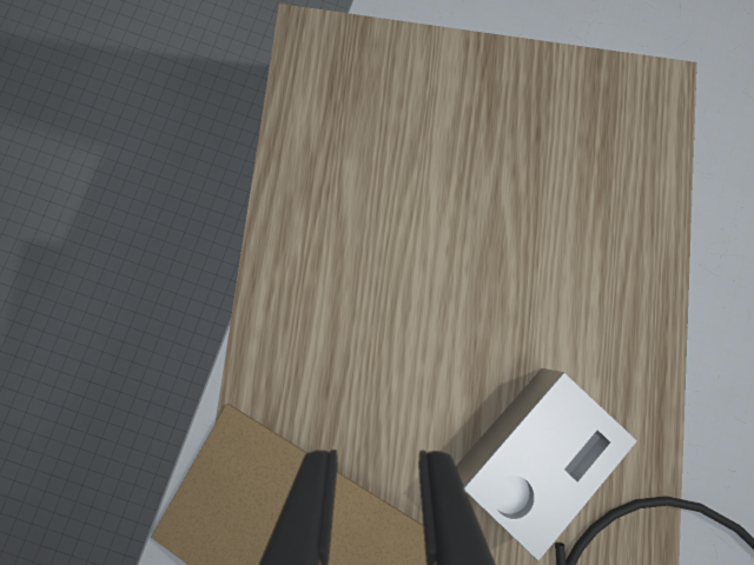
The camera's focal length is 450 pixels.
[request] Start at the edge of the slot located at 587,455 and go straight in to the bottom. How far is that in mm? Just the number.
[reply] 15
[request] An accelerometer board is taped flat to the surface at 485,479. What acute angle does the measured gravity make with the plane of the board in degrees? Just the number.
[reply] 90
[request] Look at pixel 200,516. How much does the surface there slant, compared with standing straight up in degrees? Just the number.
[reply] 78
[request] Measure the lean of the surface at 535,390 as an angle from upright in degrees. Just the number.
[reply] 0
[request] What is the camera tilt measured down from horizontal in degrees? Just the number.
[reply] 83
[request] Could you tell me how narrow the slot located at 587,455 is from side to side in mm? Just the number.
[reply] 13
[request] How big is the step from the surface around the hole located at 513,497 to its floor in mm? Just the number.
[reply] 9
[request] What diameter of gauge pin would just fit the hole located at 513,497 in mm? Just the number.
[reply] 29
